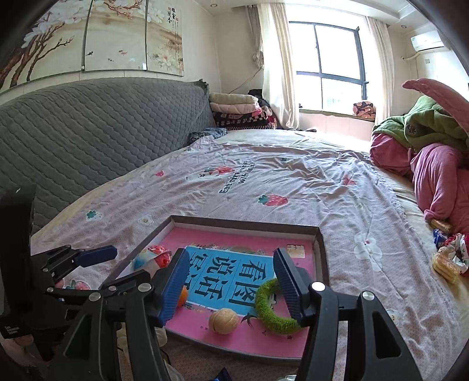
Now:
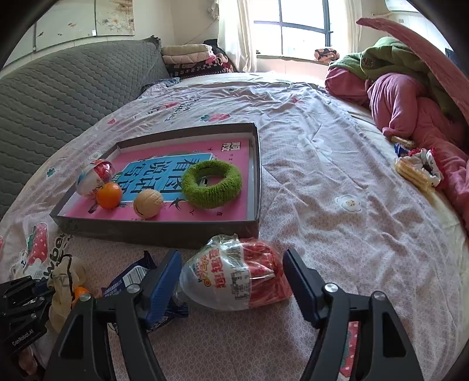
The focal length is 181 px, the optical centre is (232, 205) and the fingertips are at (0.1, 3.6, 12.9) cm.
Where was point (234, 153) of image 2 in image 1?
[300, 262]
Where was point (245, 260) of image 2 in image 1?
out of view
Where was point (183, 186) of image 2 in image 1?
[258, 308]
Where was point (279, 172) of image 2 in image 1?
[339, 288]
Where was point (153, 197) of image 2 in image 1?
[232, 321]
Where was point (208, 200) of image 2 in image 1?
[284, 330]
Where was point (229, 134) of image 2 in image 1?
[292, 234]
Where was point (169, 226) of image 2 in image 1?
[246, 356]
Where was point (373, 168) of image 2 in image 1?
[414, 273]
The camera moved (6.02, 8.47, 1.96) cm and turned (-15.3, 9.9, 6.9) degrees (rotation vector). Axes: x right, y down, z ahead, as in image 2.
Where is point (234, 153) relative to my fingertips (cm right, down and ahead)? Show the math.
Match in image 1: (300, 262)
Lens distortion: too large to triangulate
Depth by eye: about 26.7 cm
Right of the camera: about 0.2 cm
Down from the camera: about -7.9 cm
Offset = (right, down, depth) - fingertips = (0.2, -7.9, 26.7) - (0.1, 3.6, 12.9) = (0.1, -11.5, 13.8) cm
Between the fingers? no
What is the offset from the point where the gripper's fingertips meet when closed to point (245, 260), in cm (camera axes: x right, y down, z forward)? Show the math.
Match in image 1: out of view, so can't triangulate
Depth by eye: about 10.3 cm
Right of the camera: about 0.8 cm
Down from the camera: about 3.3 cm
Offset = (right, down, depth) - fingertips = (0.8, 3.3, 10.3) - (0.1, 3.6, 12.9) = (0.7, -0.3, -2.6) cm
Between the fingers? maybe
